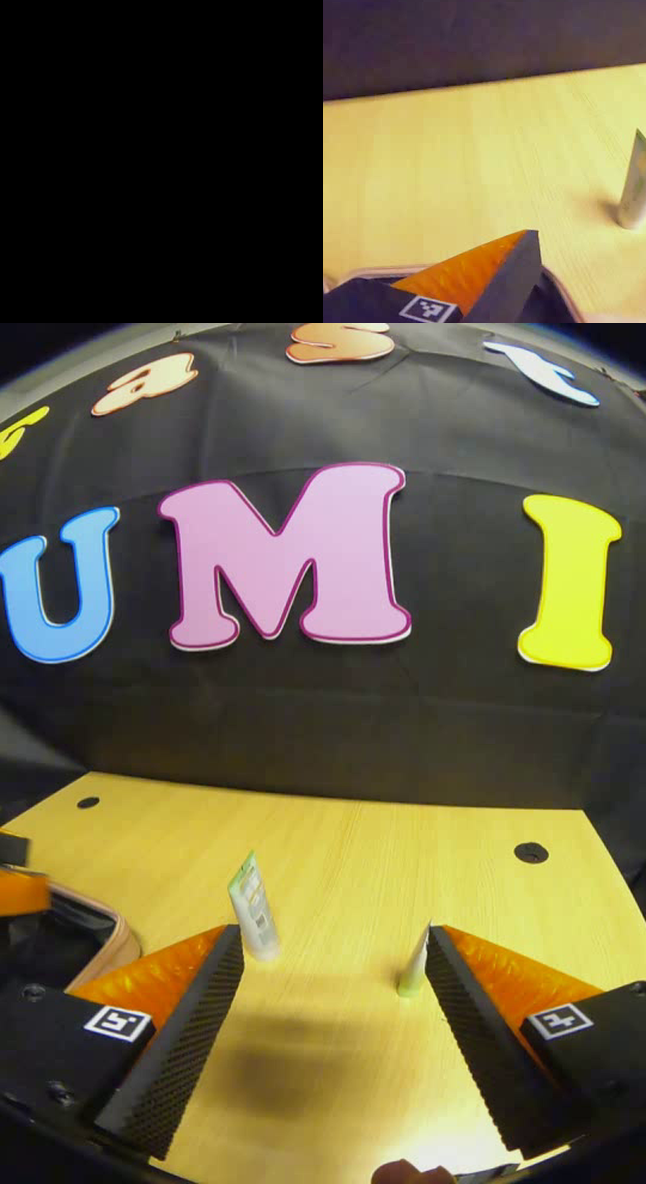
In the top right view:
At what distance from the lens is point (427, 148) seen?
19.98 inches

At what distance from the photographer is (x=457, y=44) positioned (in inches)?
19.52

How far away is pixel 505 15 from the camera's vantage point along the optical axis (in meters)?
0.459

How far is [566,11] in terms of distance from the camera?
46.0 centimetres

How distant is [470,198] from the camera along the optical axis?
44.3 centimetres

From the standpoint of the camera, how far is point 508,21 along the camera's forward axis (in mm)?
468

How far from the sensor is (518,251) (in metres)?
0.131

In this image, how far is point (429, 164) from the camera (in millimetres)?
488
